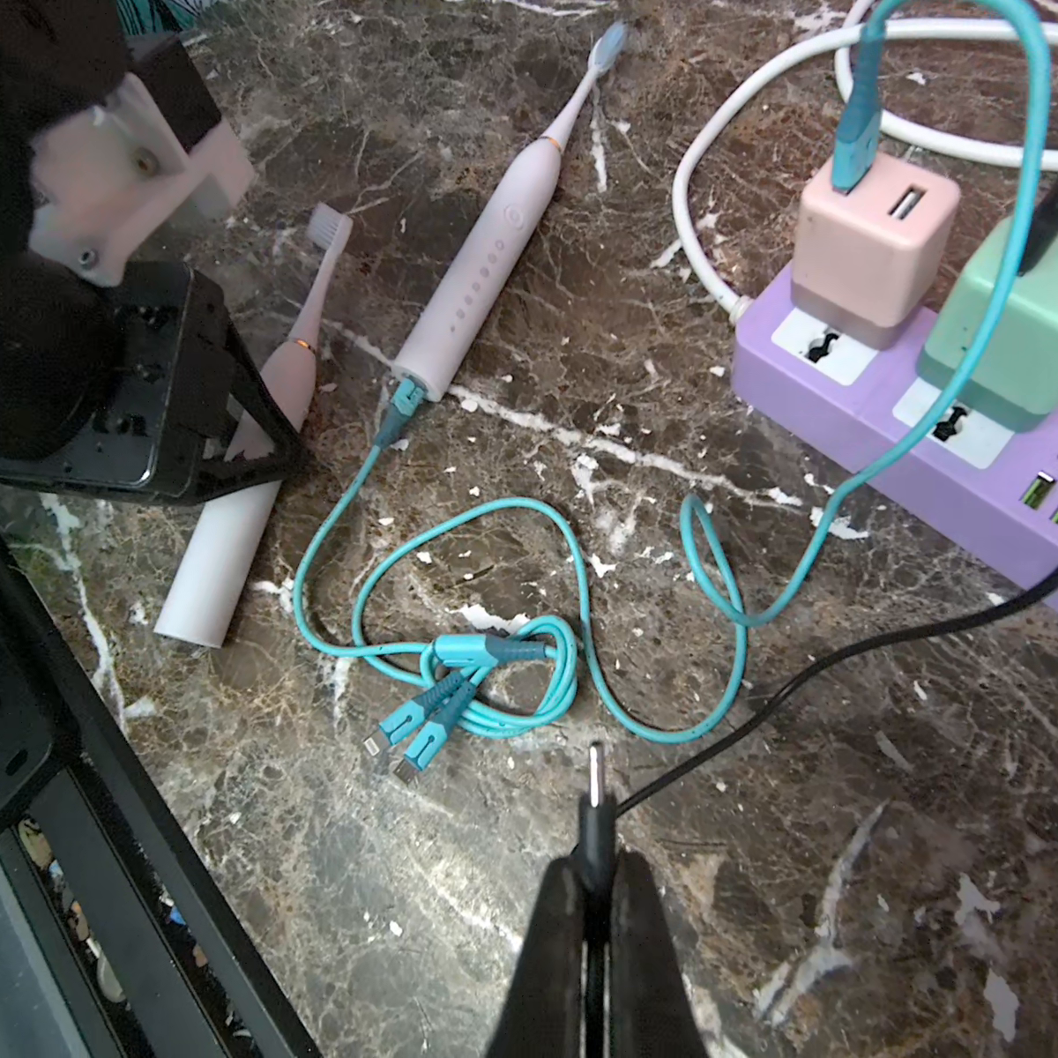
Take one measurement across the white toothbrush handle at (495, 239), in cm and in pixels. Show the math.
Real size ≈ 13.1 cm
Edge pixels: (417, 380), (550, 141)
Size in the image = √((550 − 417)² + (380 − 141)²) = 274 px
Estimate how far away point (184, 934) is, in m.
0.22
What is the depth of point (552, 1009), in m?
0.06
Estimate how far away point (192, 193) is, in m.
0.20
